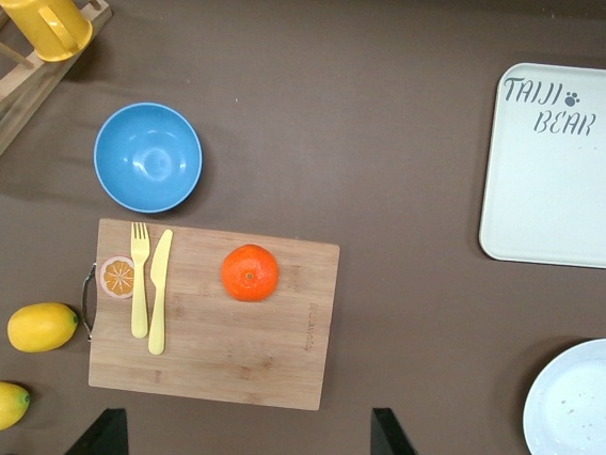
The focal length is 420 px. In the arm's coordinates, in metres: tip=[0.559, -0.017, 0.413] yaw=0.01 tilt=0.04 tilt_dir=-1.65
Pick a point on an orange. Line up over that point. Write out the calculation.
Orange: at (250, 267)
Going straight down, the gripper lands at: (269, 274)
Error right in the image ≈ -0.024 m
Error up in the image ≈ 0.010 m
Image right, in the arm's axes = (cos(yaw), sin(yaw)) = (cos(0.01), sin(0.01)) = (1.000, 0.010)
Image up, in the arm's axes = (-sin(yaw), cos(yaw)) = (-0.010, 1.000)
Move = error right × image right + error up × image up = -0.024 × (1.000, 0.010) + 0.010 × (-0.010, 1.000) = (-0.024, 0.010) m
Goal = tip + move = (0.559, -0.017) + (-0.024, 0.010) = (0.535, -0.007) m
Distance to move = √((-0.024)² + 0.010²) = 0.026 m
Lined up before moving (within 0.02 m)? 0.026 ≥ 0.02, so no
